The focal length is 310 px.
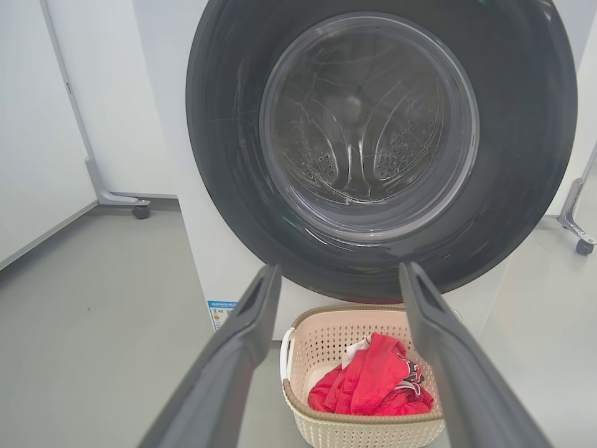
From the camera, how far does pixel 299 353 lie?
509 mm

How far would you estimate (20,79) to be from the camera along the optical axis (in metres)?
0.75

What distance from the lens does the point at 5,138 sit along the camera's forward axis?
73.6 cm

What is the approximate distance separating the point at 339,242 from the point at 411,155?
16.9cm

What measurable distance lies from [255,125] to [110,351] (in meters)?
0.54

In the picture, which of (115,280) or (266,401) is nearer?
(266,401)

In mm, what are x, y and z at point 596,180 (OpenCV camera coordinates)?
(1598, -232, 1435)

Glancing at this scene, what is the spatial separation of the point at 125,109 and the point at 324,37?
78.6 centimetres

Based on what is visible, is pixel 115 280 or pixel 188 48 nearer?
pixel 188 48

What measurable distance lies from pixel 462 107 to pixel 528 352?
54.2cm

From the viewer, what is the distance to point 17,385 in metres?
0.58

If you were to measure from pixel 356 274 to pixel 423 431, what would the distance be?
0.708ft

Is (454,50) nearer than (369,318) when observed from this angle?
Yes

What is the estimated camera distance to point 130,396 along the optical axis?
557 millimetres

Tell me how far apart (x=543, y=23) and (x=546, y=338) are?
0.66m

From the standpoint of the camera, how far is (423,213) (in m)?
0.43

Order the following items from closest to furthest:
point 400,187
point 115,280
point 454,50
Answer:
point 454,50, point 400,187, point 115,280

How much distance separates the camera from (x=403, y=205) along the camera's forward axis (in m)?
0.46

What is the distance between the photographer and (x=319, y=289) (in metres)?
0.47

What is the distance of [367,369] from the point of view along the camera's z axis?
1.540 ft

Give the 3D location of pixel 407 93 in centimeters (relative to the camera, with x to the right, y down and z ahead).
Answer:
(14.6, -17.5, 39.2)

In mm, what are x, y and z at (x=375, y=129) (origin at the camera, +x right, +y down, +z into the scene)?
(113, -138, 437)

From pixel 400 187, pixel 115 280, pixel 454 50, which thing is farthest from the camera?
pixel 115 280
